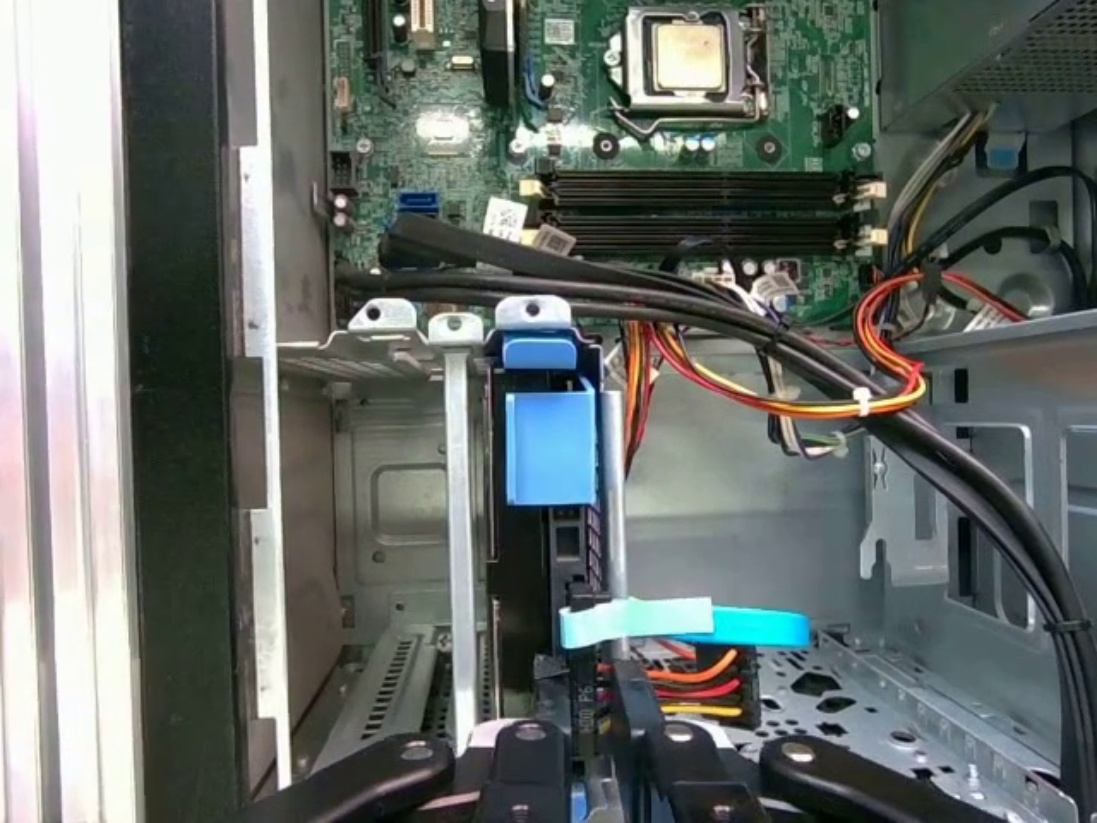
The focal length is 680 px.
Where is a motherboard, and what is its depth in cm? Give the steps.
Pixel: (688, 103)
Edge pixels: (329, 161), (873, 161)
Apparent size = 873 - 329 = 544 px
Real size ~ 24.3 cm
Depth = focal length * real size / apparent size = 680 * 24.3 / 544 = 30.4 cm
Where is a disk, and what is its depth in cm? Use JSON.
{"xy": [551, 448], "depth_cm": 15.6}
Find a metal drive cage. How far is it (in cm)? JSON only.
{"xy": [384, 318], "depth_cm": 15.2}
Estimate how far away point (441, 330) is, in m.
0.153
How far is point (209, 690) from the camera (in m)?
0.134
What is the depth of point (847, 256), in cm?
30.8
